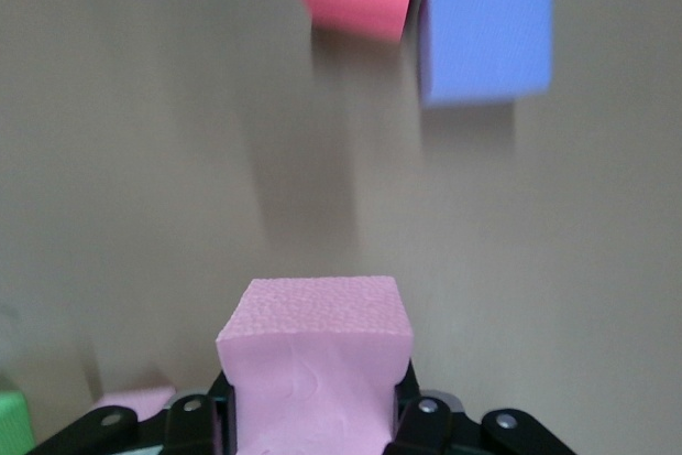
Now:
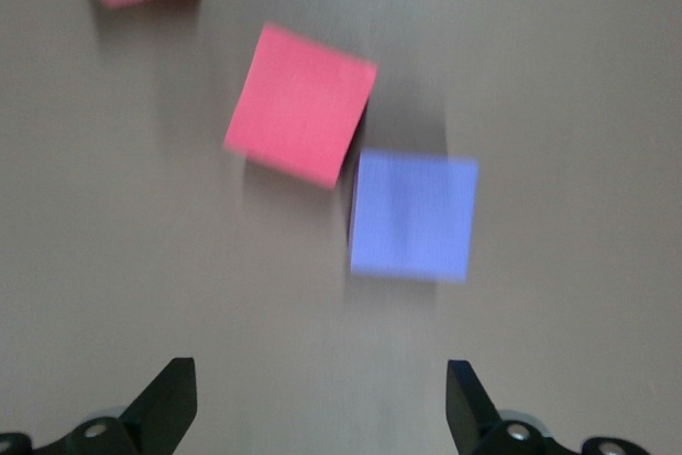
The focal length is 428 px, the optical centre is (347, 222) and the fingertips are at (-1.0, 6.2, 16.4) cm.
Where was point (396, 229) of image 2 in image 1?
[474, 44]
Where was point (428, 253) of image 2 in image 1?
[508, 64]
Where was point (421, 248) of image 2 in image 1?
[500, 60]
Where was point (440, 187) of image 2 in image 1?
out of view
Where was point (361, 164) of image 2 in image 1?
out of view
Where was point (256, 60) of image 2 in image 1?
out of view
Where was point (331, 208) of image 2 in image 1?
[399, 63]
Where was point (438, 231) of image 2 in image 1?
[517, 38]
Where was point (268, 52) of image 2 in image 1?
out of view
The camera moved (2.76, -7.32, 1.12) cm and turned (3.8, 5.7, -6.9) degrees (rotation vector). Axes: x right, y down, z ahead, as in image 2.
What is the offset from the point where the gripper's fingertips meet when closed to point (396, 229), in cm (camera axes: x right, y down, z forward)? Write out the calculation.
In image 1: (474, 44)
Lens distortion: small
Corrected for the turn = (474, 44) rotated by (-3.8, -5.7, 6.9) degrees = (444, 94)
Shift in y = 94 - 229 = -135 px
Pixels from centre = 94 - 222 = -128 px
Depth = (focal length · move down - pixels from centre · move ahead) / shift = (428 · (-7.32) - (-128) · 1.12) / (-135) = (-3132.96 - (-143.36)) / (-135) = -2989.6 / (-135) = 22.1 cm
Right of the camera = (x - centre x) · depth / focal length = (396 - 347) · 22.1 / 428 = 2.5 cm
Down from the camera = (y - centre y) · depth / focal length = (229 - 222) · 22.1 / 428 = 0.4 cm
Offset = (right, down, depth) - fingertips = (2.5, 0.4, 22.1) - (-1.0, 6.2, 16.4) = (3.5, -5.8, 5.7) cm
If I closed now, would that point be between the fingertips? no
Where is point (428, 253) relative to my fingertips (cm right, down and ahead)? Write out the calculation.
In image 1: (508, 64)
Lens distortion: small
Corrected for the turn = (508, 64) rotated by (-3.8, -5.7, 6.9) degrees = (473, 117)
Shift in y = 117 - 253 = -136 px
Pixels from centre = 117 - 222 = -105 px
Depth = (focal length · move down - pixels from centre · move ahead) / shift = (428 · (-7.32) - (-105) · 1.12) / (-136) = (-3132.96 - (-117.6)) / (-136) = -3015.36 / (-136) = 22.2 cm
Right of the camera = (x - centre x) · depth / focal length = (428 - 347) · 22.2 / 428 = 4.2 cm
Down from the camera = (y - centre y) · depth / focal length = (253 - 222) · 22.2 / 428 = 1.6 cm
Offset = (right, down, depth) - fingertips = (4.2, 1.6, 22.2) - (-1.0, 6.2, 16.4) = (5.2, -4.6, 5.8) cm
If I closed now, would that point be between the fingertips? no
